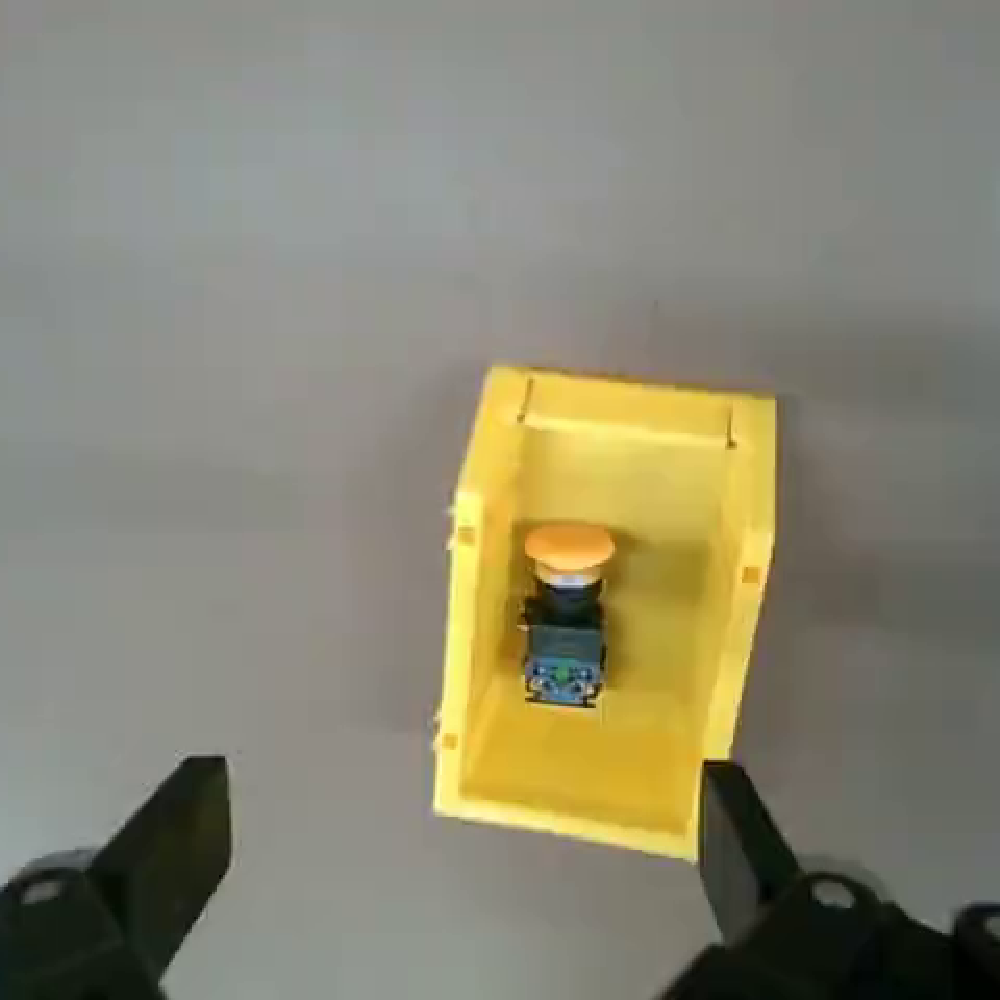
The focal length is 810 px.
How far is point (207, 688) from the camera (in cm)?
43.1
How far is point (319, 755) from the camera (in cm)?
43.3
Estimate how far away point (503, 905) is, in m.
0.45
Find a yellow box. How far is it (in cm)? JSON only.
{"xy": [667, 467], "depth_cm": 35.7}
